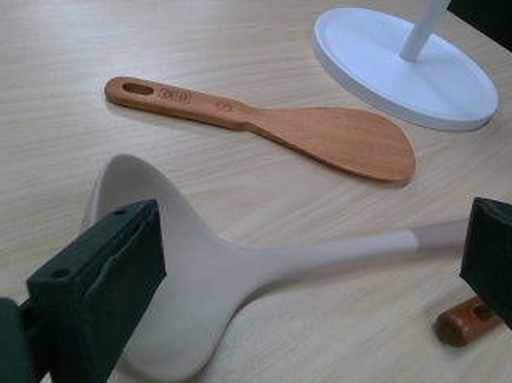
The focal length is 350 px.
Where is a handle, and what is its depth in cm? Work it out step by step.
Pixel: (138, 93)
Edges: (105, 87), (251, 118)
Span in pixels = sqrt((251 - 105)**2 + (118 - 87)**2) = 149 px
Physical span ~ 9.6 cm
Distance from the camera = focal length * physical span / span in pixels = 350 * 9.6 / 149 = 22.6 cm
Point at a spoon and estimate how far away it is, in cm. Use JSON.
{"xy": [219, 271], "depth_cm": 16.9}
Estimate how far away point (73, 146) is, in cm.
19.6
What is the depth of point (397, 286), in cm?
19.5
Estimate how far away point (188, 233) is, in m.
0.171
